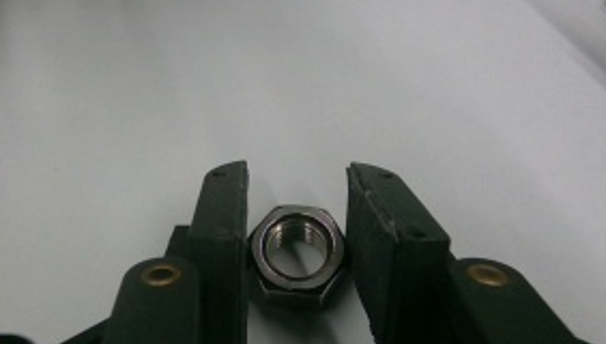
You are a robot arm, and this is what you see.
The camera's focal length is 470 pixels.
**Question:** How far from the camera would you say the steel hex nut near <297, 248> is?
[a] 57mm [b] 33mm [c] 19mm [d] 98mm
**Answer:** d

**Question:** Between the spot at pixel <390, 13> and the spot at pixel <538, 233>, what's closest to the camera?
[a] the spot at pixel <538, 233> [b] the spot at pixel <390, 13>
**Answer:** a

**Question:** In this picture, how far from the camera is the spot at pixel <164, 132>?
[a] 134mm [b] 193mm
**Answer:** a

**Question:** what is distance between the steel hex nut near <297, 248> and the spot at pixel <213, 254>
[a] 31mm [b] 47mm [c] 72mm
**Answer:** a

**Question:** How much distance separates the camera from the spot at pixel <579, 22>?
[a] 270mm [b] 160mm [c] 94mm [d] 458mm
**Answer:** b

